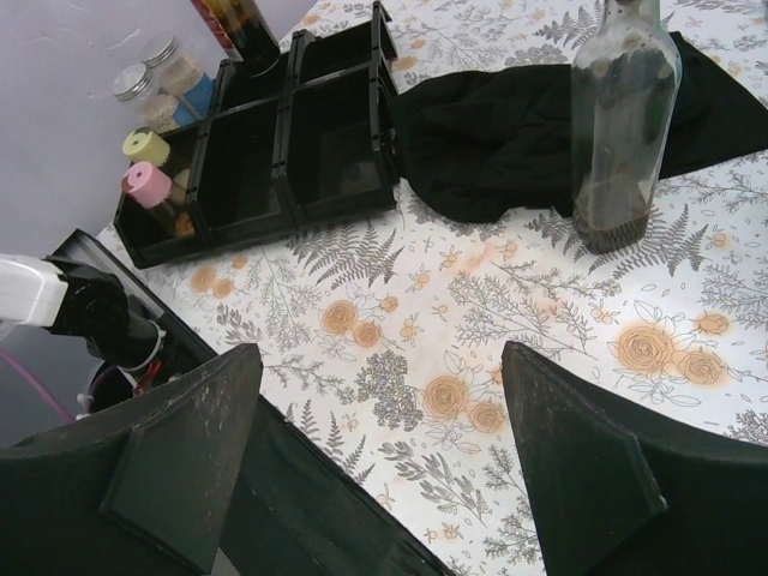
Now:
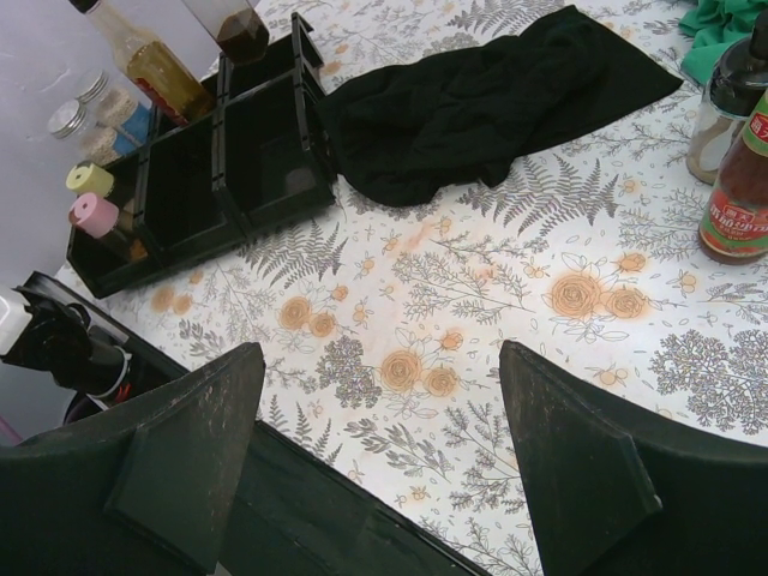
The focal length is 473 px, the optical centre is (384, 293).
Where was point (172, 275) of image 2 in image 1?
[215, 256]
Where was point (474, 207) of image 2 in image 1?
[544, 235]
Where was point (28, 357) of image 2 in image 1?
[72, 321]
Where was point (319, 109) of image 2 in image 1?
[392, 108]
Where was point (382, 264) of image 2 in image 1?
[437, 280]
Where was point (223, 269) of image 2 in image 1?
[269, 258]
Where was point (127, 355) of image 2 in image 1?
[161, 332]
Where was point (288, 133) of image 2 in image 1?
[353, 126]
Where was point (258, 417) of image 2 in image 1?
[288, 419]
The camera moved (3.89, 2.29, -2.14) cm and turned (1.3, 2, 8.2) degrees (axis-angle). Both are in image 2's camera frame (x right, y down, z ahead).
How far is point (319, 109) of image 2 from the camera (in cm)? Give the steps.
Match in image 1: (392, 108)
Lens distortion: small
Without the rotation = (392, 108) rotated by (-1.3, -2, -8.2) degrees = (350, 122)
Disparity in x = 350 − 319 = 31 px
Pixels from centre = 350 − 384 = -34 px
Depth = (focal length × move right − pixels from centre × move ahead) ÷ disparity = (473 × 3.89 − (-34) × (-2.14)) ÷ 31 = (1839.97 − 72.76) ÷ 31 = 1767.21 ÷ 31 = 57.0 cm
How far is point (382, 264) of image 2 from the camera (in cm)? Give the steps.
Match in image 1: (437, 280)
Lens distortion: small
Without the rotation = (437, 280) rotated by (-1.3, -2, -8.2) degrees = (419, 285)
Disparity in x = 419 − 382 = 37 px
Pixels from centre = 419 − 384 = 35 px
Depth = (focal length × move right − pixels from centre × move ahead) ÷ disparity = (473 × 3.89 − 35 × (-2.14)) ÷ 37 = (1839.97 − (-74.9)) ÷ 37 = 1914.87 ÷ 37 = 51.8 cm
